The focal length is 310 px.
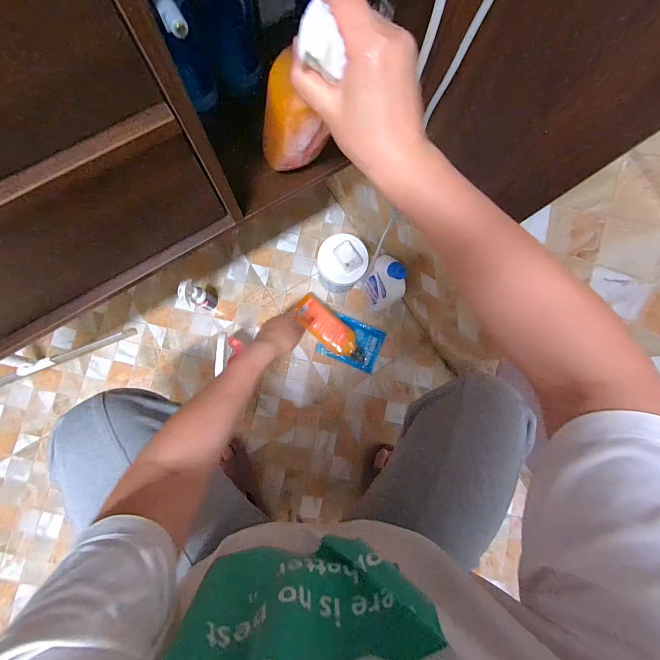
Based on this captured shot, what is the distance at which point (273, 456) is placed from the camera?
2.491 ft

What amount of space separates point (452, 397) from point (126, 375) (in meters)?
0.750

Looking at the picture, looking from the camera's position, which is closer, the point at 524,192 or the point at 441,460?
the point at 524,192

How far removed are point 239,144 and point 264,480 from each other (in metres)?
0.699

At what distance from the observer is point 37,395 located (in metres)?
0.737

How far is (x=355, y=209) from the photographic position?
0.819 metres

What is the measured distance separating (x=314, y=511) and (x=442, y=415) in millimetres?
453

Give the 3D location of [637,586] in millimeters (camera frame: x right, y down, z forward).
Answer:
(150, 125, 150)

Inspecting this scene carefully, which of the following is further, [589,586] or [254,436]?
[254,436]

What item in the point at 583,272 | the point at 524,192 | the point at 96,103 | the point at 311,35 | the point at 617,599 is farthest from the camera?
the point at 96,103

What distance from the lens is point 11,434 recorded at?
2.405 feet

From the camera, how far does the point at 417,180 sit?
23.5 cm

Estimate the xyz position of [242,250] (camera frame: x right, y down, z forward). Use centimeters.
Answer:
(-23.4, -21.1, 81.7)

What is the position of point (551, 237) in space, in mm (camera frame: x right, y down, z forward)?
(244, -102, 339)

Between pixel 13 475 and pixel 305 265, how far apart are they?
0.856m

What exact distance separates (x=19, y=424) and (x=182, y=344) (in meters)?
0.416

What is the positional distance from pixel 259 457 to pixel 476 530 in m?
0.525

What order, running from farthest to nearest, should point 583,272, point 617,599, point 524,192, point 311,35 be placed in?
1. point 583,272
2. point 524,192
3. point 311,35
4. point 617,599

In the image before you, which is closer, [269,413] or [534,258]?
[534,258]

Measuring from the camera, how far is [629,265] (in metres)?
0.287

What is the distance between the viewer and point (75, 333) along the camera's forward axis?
0.757 metres

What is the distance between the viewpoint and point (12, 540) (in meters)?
0.710

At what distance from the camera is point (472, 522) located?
375 mm
